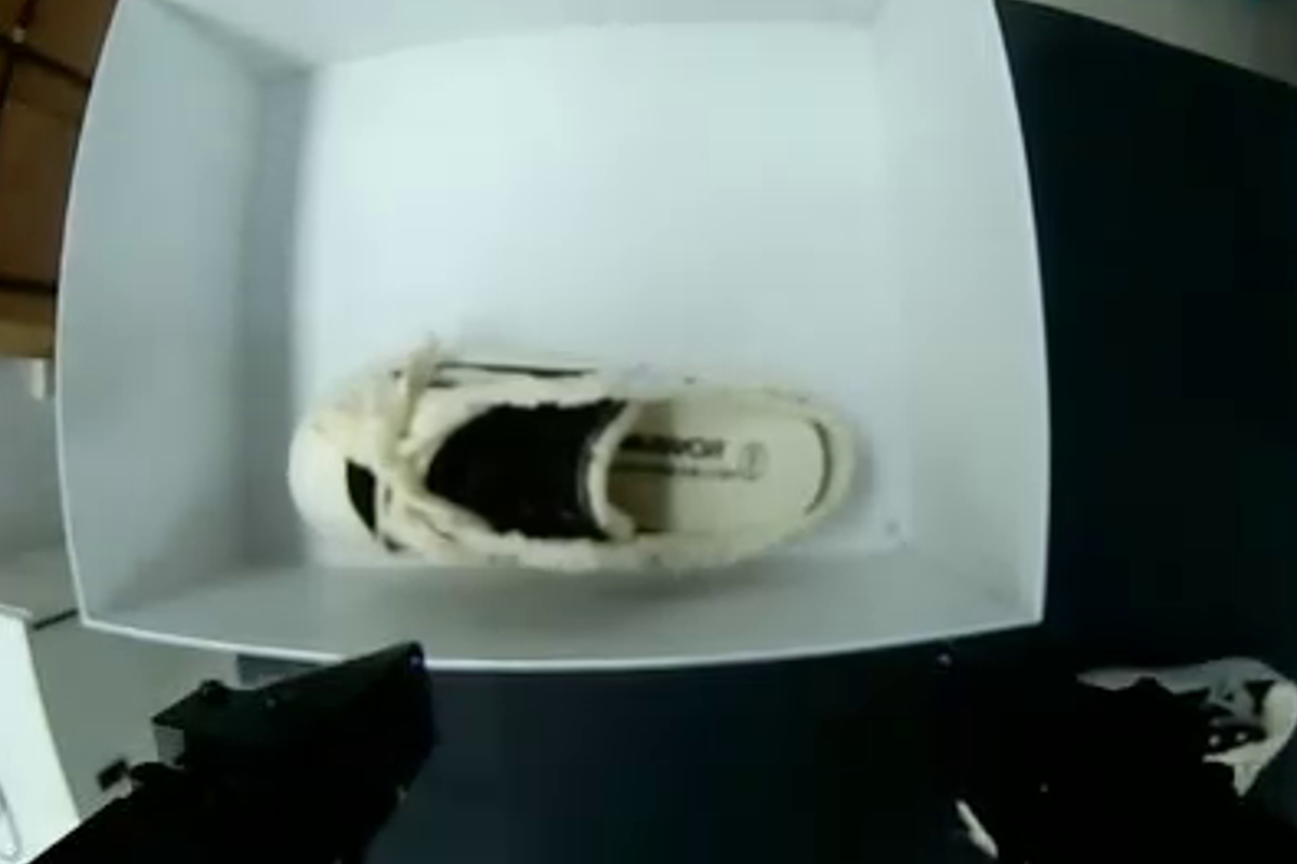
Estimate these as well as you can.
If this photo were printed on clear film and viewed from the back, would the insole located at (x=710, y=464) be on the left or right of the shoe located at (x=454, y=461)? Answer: left
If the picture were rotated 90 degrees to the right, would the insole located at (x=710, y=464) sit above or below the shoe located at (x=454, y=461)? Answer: below
